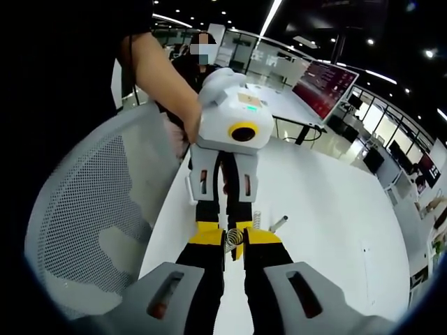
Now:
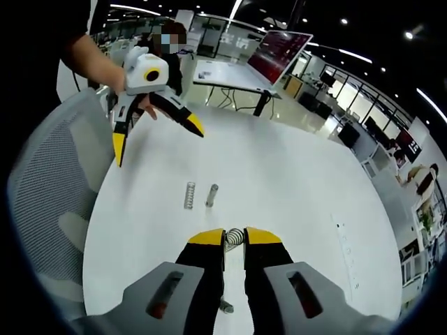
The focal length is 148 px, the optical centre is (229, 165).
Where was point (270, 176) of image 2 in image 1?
[316, 206]
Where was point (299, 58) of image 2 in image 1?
hidden
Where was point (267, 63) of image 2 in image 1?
[316, 95]
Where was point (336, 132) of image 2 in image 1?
[361, 156]
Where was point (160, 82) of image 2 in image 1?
moved
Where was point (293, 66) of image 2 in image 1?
hidden
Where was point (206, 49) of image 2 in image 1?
[237, 65]
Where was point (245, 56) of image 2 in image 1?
[275, 74]
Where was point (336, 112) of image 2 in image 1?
[362, 135]
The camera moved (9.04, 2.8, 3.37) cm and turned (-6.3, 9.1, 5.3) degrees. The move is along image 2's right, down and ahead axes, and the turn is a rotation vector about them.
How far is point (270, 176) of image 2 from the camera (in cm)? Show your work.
Match in image 1: (316, 206)
Lens distortion: too large to triangulate
Depth ~ 37.1 cm
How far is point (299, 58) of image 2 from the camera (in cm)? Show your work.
Match in image 1: hidden, so can't triangulate
Depth ~ 403.0 cm
